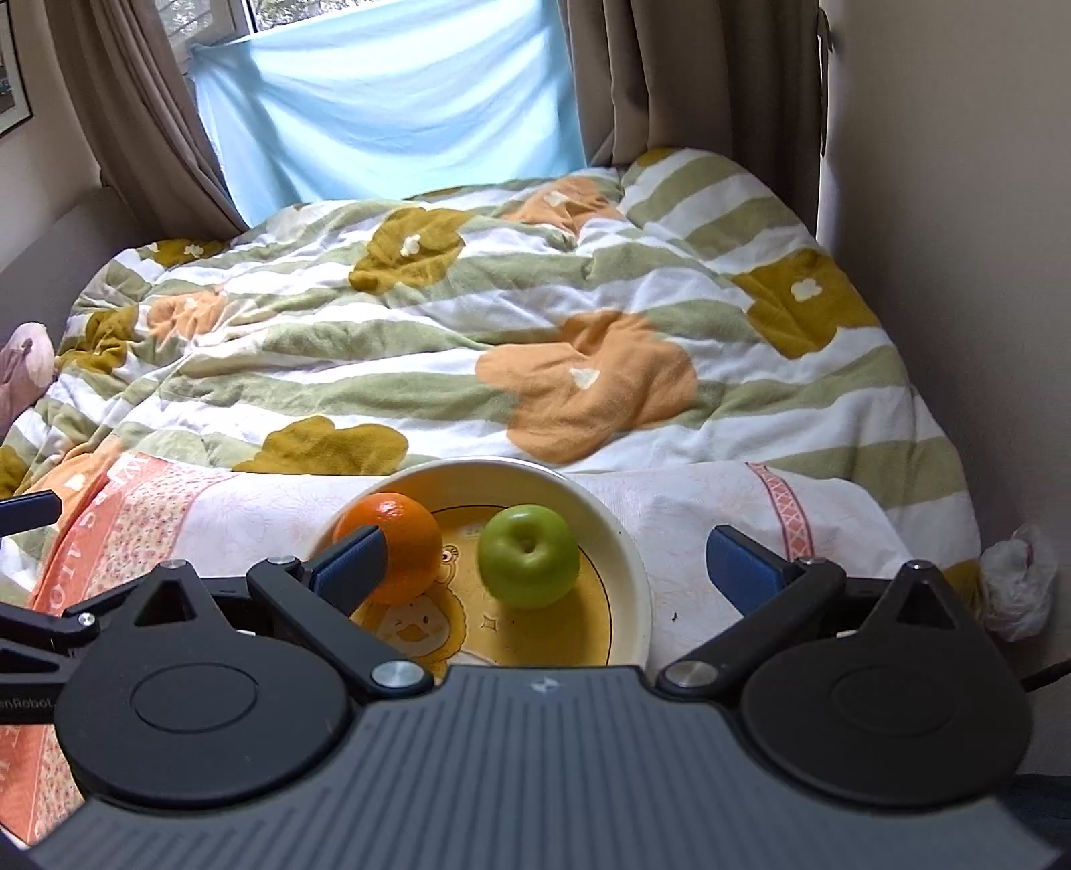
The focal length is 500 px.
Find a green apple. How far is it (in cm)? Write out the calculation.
Pixel: (526, 551)
Opposite edges: (528, 504), (528, 608)
Apparent size = 608 - 504 = 104 px
Real size: about 5.3 cm
Depth = focal length * real size / apparent size = 500 * 5.3 / 104 = 25.5 cm
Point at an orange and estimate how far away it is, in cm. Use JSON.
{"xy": [407, 524], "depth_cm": 25.3}
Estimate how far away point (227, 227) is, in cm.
130.7
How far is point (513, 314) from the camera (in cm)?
73.7
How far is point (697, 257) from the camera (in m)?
0.838
